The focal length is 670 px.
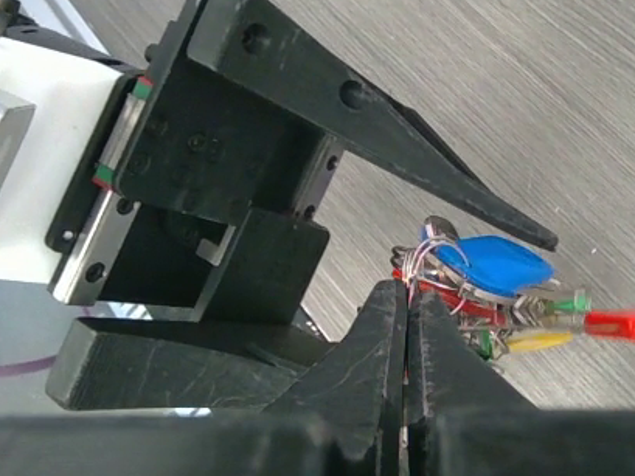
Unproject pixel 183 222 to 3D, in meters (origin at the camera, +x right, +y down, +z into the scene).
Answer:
(-0.039, -0.005, 0.208)

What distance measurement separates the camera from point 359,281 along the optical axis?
46.7cm

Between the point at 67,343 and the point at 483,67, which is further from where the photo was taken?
the point at 483,67

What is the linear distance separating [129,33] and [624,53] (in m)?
0.41

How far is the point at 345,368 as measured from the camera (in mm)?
96

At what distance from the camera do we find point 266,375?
189 millimetres

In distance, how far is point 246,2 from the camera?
6.39 inches

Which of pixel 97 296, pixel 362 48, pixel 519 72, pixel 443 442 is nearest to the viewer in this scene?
pixel 443 442

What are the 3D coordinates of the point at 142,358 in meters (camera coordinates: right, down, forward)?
(-0.044, 0.031, 0.182)

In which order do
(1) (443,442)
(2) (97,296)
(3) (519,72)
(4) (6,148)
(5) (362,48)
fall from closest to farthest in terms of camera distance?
(1) (443,442)
(4) (6,148)
(2) (97,296)
(3) (519,72)
(5) (362,48)

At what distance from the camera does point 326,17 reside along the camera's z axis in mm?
507

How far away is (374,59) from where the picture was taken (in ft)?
1.58

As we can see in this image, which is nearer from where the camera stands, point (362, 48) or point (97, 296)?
point (97, 296)

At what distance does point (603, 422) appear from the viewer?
0.109 feet

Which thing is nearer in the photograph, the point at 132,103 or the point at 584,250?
the point at 132,103

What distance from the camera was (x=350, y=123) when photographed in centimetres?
18.4

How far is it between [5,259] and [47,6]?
560mm

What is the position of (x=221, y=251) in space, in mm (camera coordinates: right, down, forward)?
(-28, 4, 212)

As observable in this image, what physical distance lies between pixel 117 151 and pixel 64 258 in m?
0.03

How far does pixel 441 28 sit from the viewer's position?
0.46m

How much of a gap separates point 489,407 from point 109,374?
123 millimetres

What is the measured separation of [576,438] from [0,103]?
14.0 centimetres

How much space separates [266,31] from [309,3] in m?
0.37
